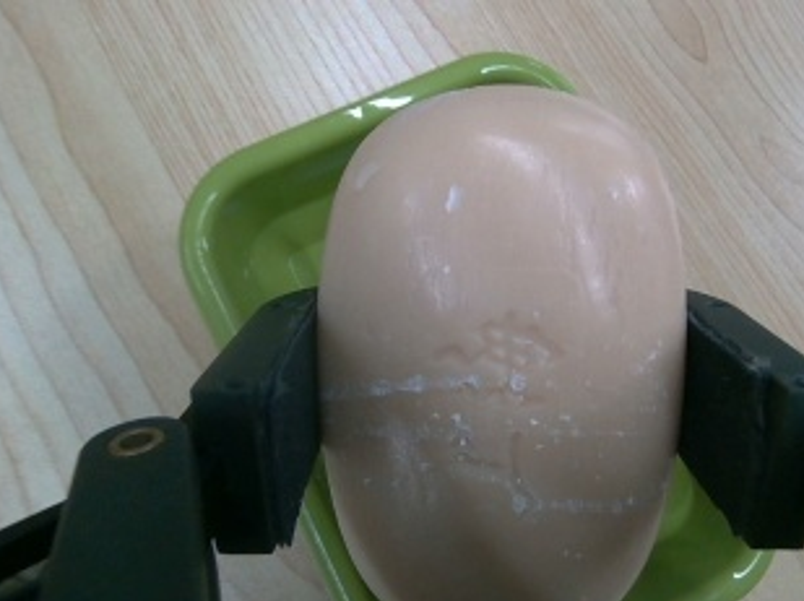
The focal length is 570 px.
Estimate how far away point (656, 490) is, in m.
0.087
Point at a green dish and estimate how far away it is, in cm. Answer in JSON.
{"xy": [258, 201], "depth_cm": 12.1}
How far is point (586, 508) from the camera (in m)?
0.082
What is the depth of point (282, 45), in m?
0.156
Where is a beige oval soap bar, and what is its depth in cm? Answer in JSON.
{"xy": [503, 313], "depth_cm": 7.8}
